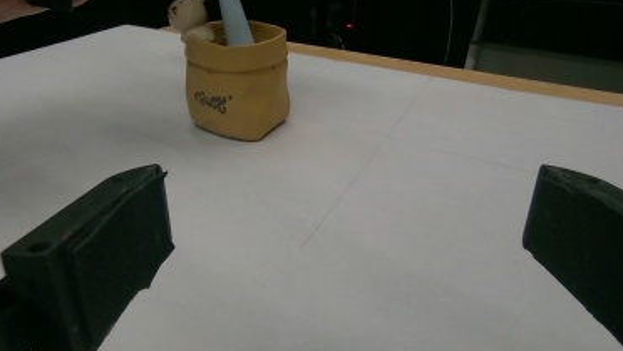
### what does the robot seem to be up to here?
maybe reaching toward the holder, gripper open

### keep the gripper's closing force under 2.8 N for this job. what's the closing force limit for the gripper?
the closing force should stay under 2.8 N.

### Compare the point at <124, 295> with the yellow-brown holder cup at <236, 79>: which one is closer to the camera?
point at <124, 295>

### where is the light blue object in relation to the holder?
the light blue object is sticking up out of the yellow-brown holder.

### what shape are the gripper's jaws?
blocky, with angled edges

